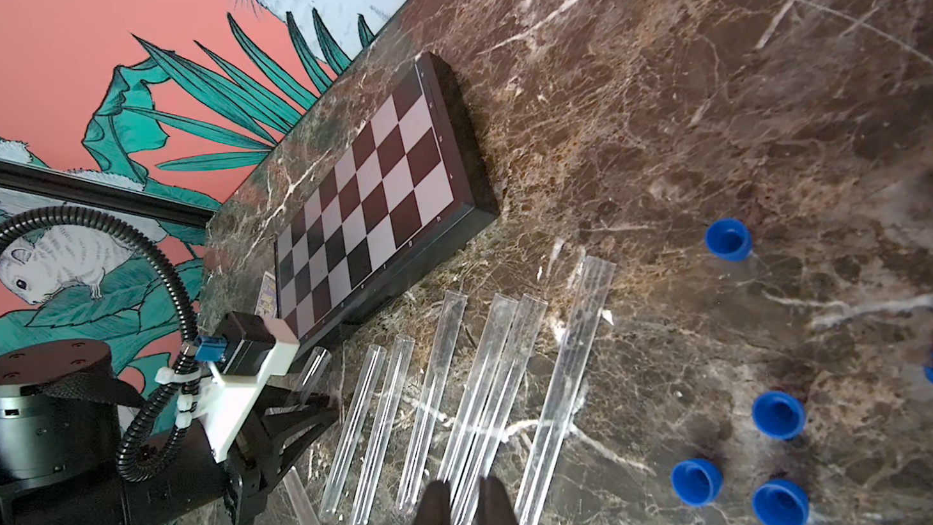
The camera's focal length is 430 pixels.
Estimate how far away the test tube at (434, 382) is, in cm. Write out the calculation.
Actual size ≈ 15.4 cm
Opposite edges: (403, 511), (457, 292)
Apparent size = √((457 - 403)² + (511 - 292)²) = 226 px
Depth = focal length × actual size / apparent size = 430 × 15.4 / 226 = 29.3 cm
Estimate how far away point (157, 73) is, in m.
0.535
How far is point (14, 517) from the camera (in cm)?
23.2
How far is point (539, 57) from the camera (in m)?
0.293
